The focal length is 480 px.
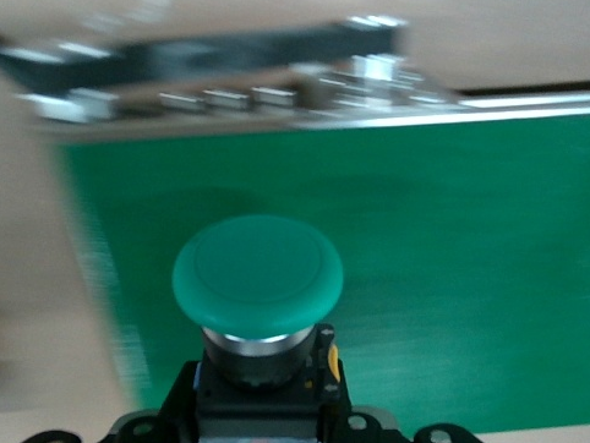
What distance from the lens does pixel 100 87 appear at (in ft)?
0.467

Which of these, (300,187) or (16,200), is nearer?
(300,187)

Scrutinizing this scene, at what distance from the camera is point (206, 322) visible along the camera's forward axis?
0.105 meters

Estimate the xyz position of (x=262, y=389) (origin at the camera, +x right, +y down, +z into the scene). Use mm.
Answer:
(-8, 43, 121)

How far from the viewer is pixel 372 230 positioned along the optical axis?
0.166 metres

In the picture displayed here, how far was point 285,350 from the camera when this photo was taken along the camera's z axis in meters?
0.115

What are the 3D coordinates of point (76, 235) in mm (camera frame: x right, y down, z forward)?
(-111, 7, 240)

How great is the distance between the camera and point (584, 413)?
0.700 feet

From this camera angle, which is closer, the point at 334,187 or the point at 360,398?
the point at 334,187

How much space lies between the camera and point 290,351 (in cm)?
11.7

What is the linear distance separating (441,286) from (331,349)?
6.0cm

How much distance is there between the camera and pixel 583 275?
18.1 cm

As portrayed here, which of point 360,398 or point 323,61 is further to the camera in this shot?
point 360,398

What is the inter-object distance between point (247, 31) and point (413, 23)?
0.232 feet

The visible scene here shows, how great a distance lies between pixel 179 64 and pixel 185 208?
4.7 cm

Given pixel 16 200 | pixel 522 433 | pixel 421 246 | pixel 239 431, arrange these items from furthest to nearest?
pixel 522 433
pixel 16 200
pixel 421 246
pixel 239 431

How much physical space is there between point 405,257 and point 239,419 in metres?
0.083

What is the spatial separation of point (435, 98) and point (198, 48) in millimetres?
86

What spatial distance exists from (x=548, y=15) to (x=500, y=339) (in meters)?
0.140

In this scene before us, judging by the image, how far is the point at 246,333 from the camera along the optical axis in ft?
0.341

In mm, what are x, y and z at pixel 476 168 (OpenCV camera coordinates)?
(60, -18, 156)

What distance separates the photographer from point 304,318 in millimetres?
107

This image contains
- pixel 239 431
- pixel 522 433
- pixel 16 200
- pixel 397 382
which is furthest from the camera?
pixel 522 433
